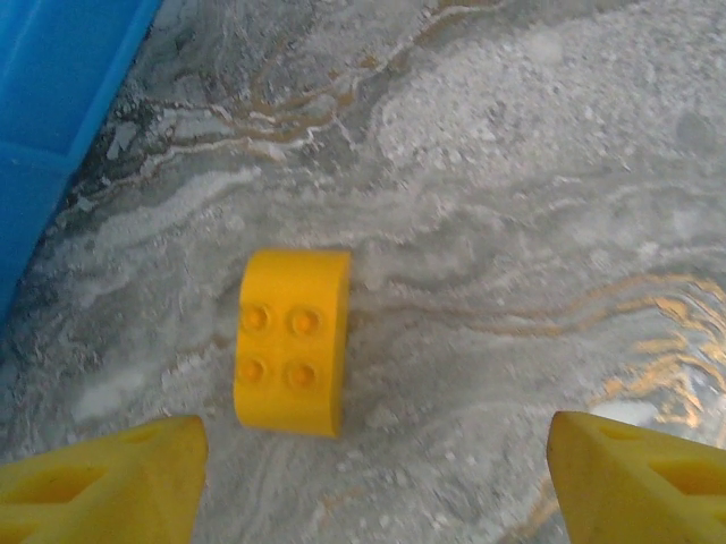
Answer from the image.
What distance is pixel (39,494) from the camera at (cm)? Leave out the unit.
6.7
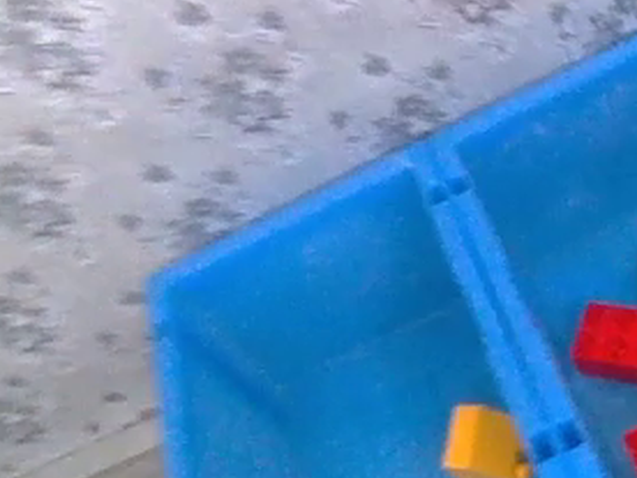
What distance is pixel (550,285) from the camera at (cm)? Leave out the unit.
47.8
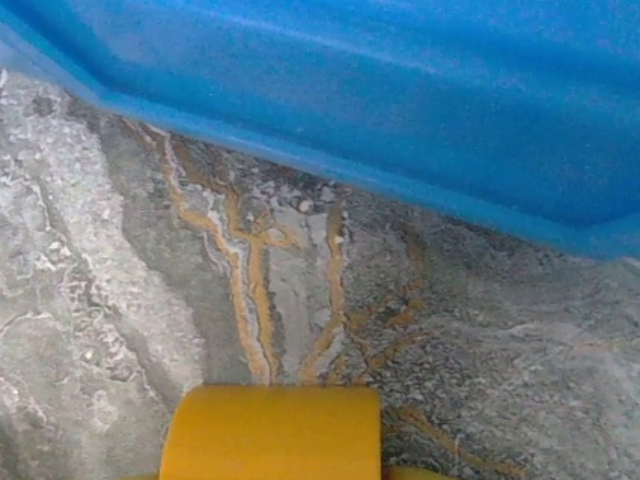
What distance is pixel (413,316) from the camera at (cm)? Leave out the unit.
9.9
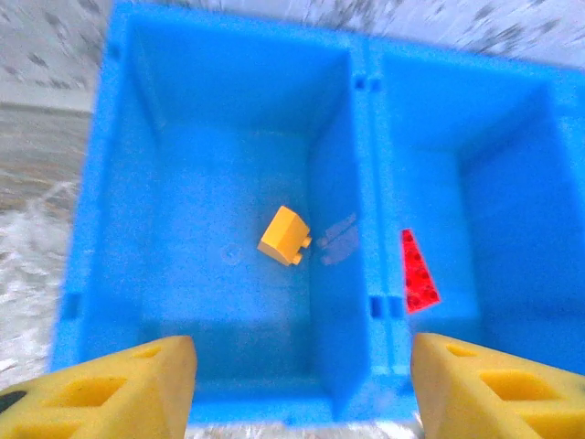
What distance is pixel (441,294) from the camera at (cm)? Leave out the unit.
31.0
